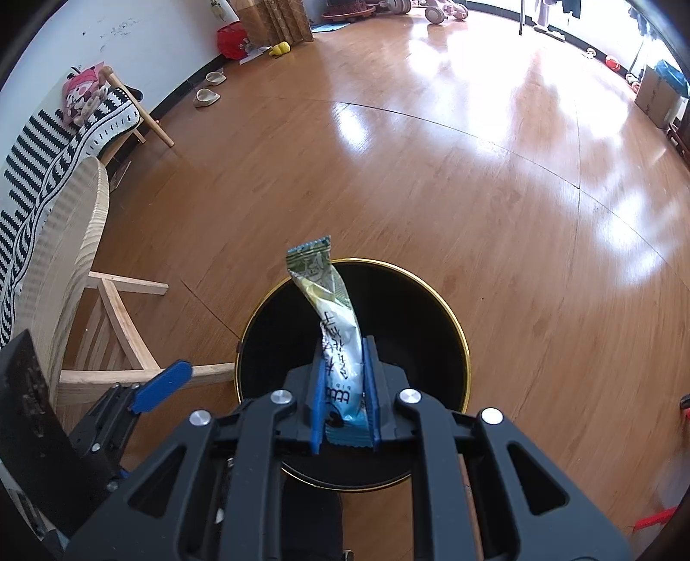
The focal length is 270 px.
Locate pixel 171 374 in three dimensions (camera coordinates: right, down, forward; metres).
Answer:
(-0.128, 0.067, 0.155)

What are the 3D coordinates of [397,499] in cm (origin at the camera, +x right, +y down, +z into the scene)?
(10.1, 43.1, 39.0)

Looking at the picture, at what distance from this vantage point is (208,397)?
543mm

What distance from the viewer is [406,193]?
2.020ft

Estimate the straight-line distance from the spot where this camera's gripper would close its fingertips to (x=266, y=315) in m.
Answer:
0.195

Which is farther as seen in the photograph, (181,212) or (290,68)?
(290,68)

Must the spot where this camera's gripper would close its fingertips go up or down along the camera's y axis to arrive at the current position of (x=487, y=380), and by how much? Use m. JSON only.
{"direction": "down", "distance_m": 0.154}

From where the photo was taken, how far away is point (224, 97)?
1095mm

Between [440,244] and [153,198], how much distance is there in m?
1.138

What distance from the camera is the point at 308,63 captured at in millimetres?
1039

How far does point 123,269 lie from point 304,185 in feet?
2.665

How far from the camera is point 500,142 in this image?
0.623 m

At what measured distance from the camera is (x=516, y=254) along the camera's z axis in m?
0.509

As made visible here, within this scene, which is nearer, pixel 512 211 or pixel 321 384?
pixel 321 384

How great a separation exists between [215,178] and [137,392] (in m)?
0.865

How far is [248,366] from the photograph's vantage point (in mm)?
284

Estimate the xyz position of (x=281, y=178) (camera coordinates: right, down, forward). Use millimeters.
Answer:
(-191, -306, 718)

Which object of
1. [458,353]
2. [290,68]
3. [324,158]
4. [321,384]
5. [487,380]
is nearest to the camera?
[321,384]

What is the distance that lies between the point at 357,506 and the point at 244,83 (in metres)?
1.847

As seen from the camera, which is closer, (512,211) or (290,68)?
(512,211)

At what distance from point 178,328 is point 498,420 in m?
0.759

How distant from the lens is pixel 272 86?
0.995 metres

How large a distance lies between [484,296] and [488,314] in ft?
0.129

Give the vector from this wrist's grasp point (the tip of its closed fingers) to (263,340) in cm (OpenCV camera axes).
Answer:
(-10.3, 3.4, 17.8)

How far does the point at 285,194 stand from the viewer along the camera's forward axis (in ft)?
2.261

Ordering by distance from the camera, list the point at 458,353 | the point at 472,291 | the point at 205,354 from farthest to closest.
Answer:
the point at 205,354
the point at 472,291
the point at 458,353

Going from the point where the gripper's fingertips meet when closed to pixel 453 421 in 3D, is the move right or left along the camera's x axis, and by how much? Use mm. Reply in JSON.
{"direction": "right", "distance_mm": 32}
